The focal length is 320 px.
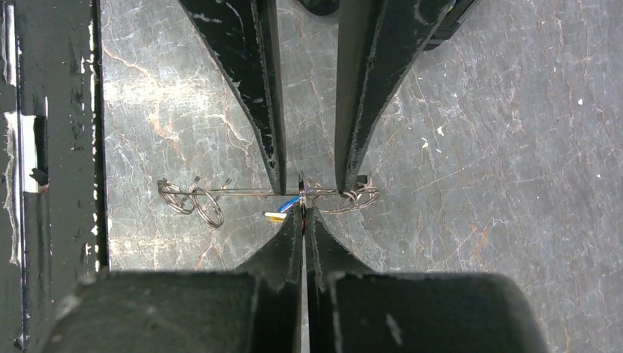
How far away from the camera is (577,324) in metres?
0.41

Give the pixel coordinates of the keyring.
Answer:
(239,192)

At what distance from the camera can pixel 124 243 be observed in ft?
0.99

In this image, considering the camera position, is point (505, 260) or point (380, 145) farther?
point (505, 260)

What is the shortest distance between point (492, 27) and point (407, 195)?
228 millimetres

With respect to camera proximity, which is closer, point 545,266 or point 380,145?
point 380,145

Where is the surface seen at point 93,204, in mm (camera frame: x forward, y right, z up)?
(296, -203, -26)

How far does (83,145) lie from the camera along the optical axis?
0.965 ft

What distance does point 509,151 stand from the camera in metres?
0.39

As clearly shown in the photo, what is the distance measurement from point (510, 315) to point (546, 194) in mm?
457

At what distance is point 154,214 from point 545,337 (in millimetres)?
480

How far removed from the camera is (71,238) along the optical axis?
0.957ft

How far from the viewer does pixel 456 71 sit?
37.3 centimetres

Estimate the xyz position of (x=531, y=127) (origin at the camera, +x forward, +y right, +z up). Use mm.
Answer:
(394, 269, 59)

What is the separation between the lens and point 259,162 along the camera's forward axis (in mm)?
327

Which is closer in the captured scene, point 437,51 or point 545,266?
point 437,51

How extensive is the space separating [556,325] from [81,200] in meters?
0.55

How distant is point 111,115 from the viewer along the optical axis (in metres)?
0.30

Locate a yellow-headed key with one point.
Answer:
[275,216]
